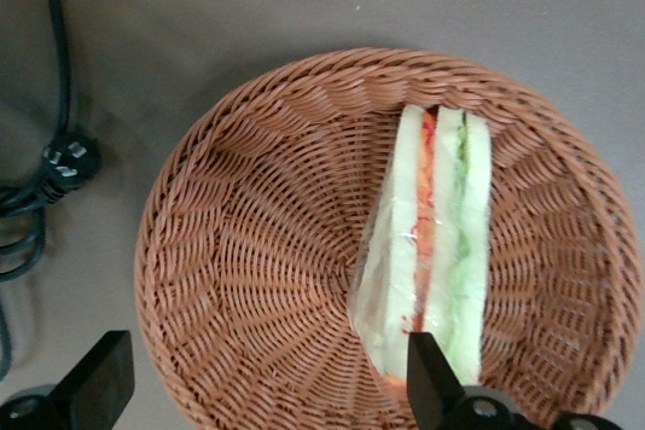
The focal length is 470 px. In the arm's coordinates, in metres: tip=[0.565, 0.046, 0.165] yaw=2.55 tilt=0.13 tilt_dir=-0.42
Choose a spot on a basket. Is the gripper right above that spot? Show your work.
Basket: at (261, 199)
Going straight down, the gripper lands at: (317, 225)
Error right in the picture ≈ -0.038 m
Error up in the picture ≈ 0.017 m
Picture right, in the arm's axes = (cos(yaw), sin(yaw)) = (cos(2.55), sin(2.55)) = (-0.830, 0.558)
Picture up, in the arm's axes = (-sin(yaw), cos(yaw)) = (-0.558, -0.830)
Move = error right * picture right + error up * picture up = -0.038 * (-0.830, 0.558) + 0.017 * (-0.558, -0.830) = (0.022, -0.035) m
New position = tip + move = (0.565, 0.046) + (0.022, -0.035) = (0.587, 0.011) m
Distance to move = sqrt(0.022^2 + (-0.035)^2) = 0.041 m
Lined up (within 0.02 m)? 0.041 >= 0.02, so no
